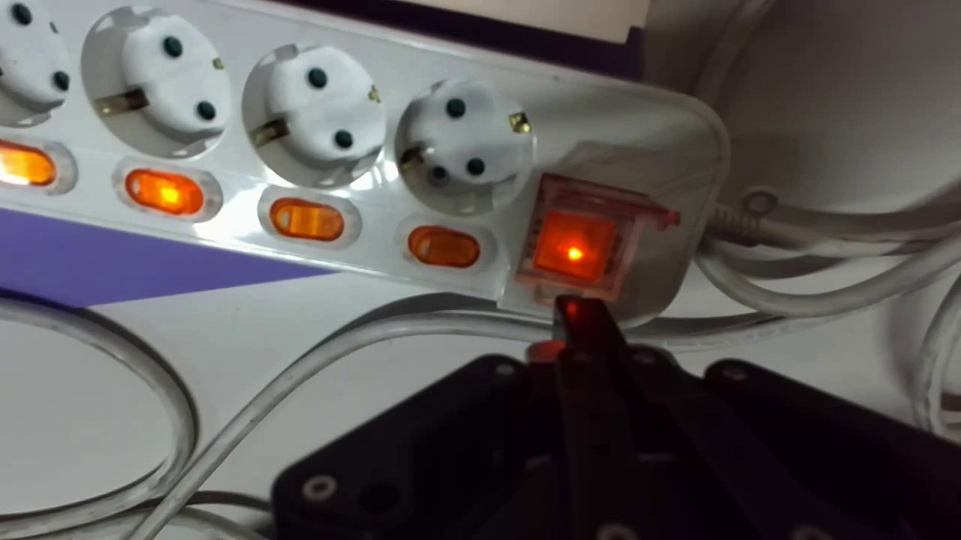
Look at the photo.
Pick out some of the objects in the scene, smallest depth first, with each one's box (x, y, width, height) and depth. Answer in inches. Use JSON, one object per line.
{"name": "white power strip", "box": [0, 0, 728, 325], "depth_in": 6.3}
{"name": "white cable", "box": [694, 0, 81, 107], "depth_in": 7.0}
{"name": "white cable", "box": [709, 205, 224, 54], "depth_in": 7.3}
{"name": "white cable", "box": [697, 235, 264, 82], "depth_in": 7.6}
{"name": "white cable", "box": [765, 203, 196, 40], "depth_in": 7.9}
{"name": "white cable", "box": [911, 276, 50, 160], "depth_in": 8.1}
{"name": "purple paper", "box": [0, 209, 330, 98], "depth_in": 8.3}
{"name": "white cable", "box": [626, 311, 233, 42], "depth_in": 8.8}
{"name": "white cable", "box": [128, 314, 420, 226], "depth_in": 8.8}
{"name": "white cable", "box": [0, 298, 197, 242], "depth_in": 9.3}

